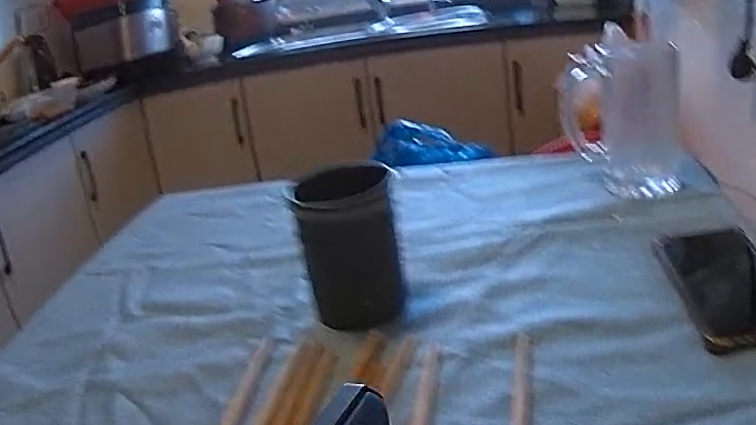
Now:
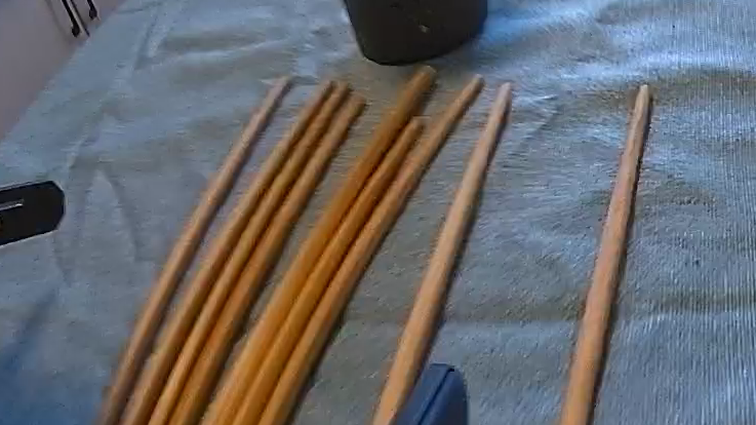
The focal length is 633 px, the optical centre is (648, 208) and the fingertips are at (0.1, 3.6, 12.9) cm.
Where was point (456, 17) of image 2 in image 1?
[390, 299]
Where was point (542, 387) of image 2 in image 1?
out of view
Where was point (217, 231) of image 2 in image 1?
out of view
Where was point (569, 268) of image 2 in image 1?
out of view
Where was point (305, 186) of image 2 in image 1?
[309, 405]
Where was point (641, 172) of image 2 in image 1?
[531, 381]
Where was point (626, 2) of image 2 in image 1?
[502, 284]
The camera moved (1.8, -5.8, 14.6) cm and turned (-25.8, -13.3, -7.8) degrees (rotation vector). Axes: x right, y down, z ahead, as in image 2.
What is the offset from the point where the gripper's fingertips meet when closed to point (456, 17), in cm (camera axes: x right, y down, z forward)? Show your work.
In image 1: (390, 299)
Lens distortion: too large to triangulate
Estimated depth: about 29.1 cm
Right of the camera: about -9.4 cm
Down from the camera: about -9.4 cm
From the fingertips = (right, down, depth) - fingertips = (-9.4, -9.4, 29.1) - (0.1, 3.6, 12.9) = (-9.5, -13.0, 16.2) cm
Would the fingertips close on that exact spot? no
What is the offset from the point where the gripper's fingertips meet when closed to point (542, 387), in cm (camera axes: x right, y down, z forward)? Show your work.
In image 1: out of view, so can't triangulate
Estimated depth: about 18.0 cm
Right of the camera: about -3.2 cm
Down from the camera: about 5.3 cm
From the fingertips = (right, down, depth) - fingertips = (-3.2, 5.3, 18.0) - (0.1, 3.6, 12.9) = (-3.3, 1.7, 5.1) cm
Would the fingertips close on that exact spot? no
